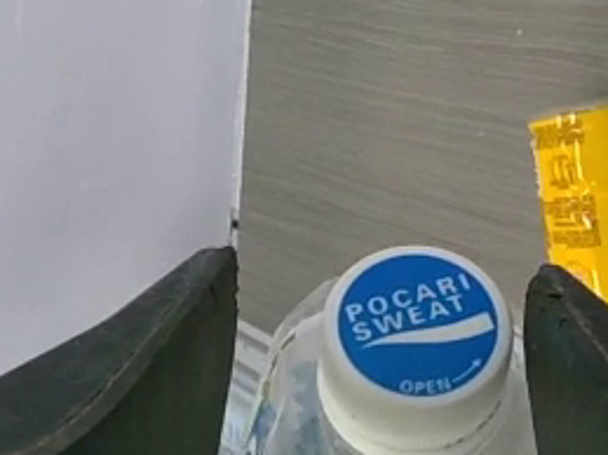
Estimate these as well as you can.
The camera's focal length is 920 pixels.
Prompt: Compared with 1 cm, is the blue-white label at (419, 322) narrower?
(a) Yes
(b) No
Response: b

Prompt: Does the blue-white label have to shift right or left so it's in the horizontal middle of the photo?
(a) left
(b) right
Response: a

